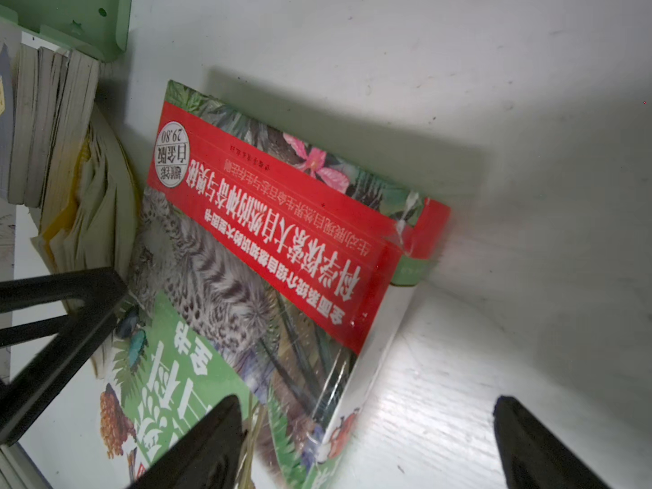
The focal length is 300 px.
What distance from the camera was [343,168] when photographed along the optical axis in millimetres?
118

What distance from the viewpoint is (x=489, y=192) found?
11.3 centimetres

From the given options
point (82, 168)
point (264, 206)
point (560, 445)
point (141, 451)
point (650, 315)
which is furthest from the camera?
point (82, 168)

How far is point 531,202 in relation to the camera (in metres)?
0.105

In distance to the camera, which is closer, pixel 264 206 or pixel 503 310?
pixel 503 310

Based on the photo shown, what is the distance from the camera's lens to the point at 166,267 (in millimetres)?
195

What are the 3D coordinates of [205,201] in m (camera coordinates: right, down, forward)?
(-0.063, -0.022, 0.170)

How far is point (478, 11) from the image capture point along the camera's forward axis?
11.4 cm

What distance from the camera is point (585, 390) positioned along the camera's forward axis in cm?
9.7

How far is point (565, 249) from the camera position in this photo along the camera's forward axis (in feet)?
0.325

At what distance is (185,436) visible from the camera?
8.0 centimetres

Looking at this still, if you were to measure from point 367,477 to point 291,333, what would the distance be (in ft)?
0.262

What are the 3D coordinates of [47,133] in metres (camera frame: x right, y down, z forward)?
(-0.221, -0.084, 0.273)

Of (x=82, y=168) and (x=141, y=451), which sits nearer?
(x=141, y=451)

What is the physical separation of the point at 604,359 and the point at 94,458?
1.412ft

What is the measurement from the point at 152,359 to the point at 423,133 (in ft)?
0.662

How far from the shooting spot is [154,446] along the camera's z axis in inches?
8.06

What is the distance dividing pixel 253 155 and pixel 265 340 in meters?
0.080

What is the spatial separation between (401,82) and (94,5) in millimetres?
285

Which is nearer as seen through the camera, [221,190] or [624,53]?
[624,53]

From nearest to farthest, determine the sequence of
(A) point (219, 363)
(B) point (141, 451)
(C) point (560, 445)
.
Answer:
1. (C) point (560, 445)
2. (A) point (219, 363)
3. (B) point (141, 451)

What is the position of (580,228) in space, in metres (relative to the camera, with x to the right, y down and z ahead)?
(0.089, -0.005, 0.096)

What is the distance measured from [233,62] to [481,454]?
0.787 ft
